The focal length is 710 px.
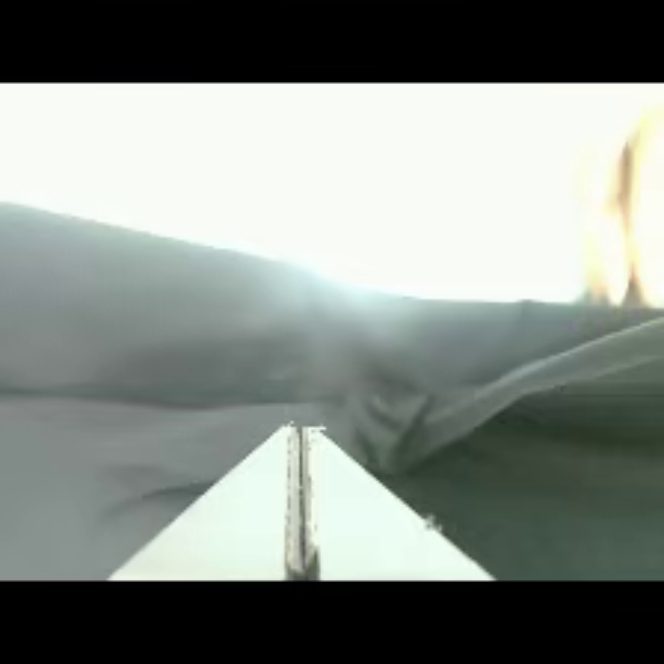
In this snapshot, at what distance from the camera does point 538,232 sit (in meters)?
0.493

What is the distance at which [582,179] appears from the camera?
51.8 centimetres

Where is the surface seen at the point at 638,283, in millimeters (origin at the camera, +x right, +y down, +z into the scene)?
(272, -50, 589)

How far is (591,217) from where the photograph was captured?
0.535 m

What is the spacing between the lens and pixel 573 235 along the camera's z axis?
1.716 ft

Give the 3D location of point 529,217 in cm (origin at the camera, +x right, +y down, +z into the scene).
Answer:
(14.9, -8.5, 48.4)

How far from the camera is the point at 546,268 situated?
0.508 m

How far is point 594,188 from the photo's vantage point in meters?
0.531

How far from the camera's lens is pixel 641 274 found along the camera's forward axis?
58.4 centimetres

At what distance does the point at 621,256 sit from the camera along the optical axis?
0.569 meters

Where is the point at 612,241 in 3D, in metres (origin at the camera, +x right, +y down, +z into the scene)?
(0.239, -0.081, 0.563)

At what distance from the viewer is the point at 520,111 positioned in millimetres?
456
